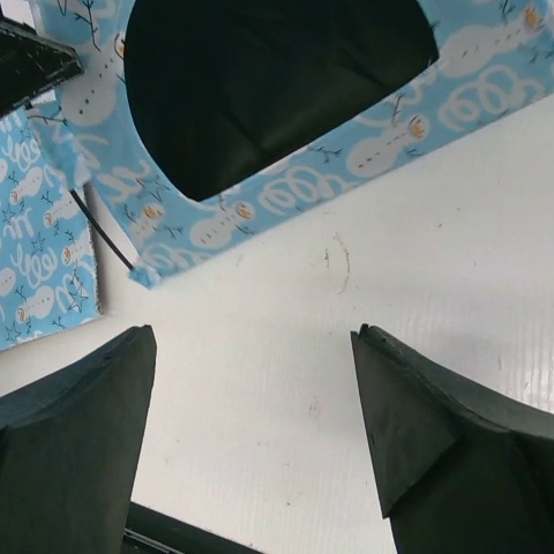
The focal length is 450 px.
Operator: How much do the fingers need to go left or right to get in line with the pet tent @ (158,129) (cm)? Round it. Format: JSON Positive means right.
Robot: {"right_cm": -7}
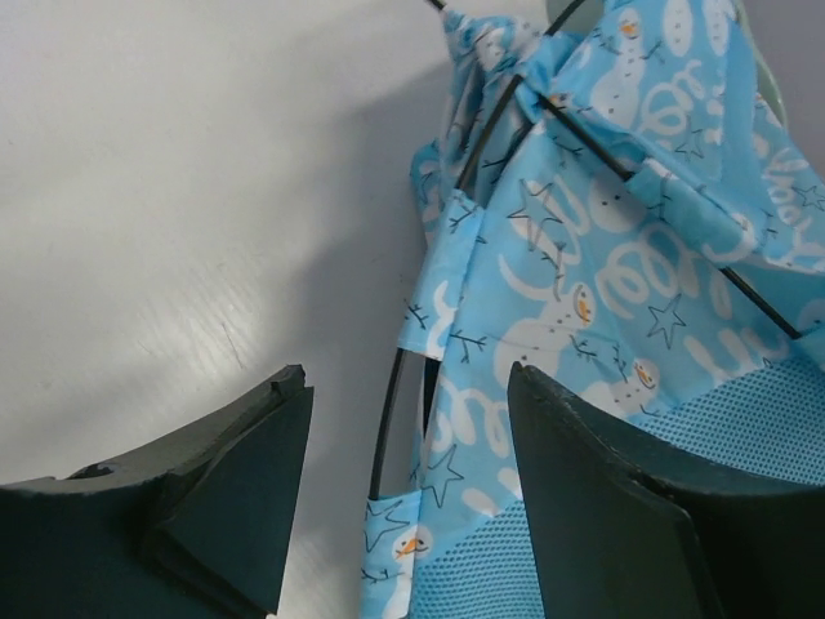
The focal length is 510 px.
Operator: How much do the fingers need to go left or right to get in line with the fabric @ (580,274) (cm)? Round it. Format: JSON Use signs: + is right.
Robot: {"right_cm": 8}
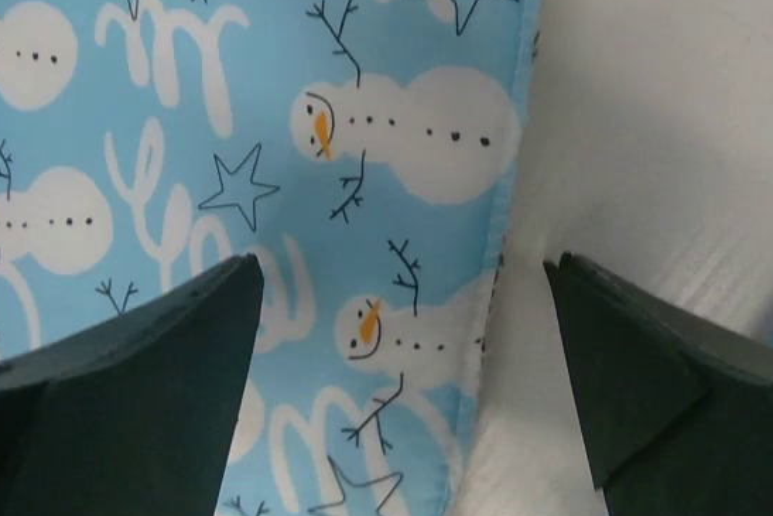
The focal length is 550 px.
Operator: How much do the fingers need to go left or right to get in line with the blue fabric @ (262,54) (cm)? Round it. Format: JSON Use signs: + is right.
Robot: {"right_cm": -4}
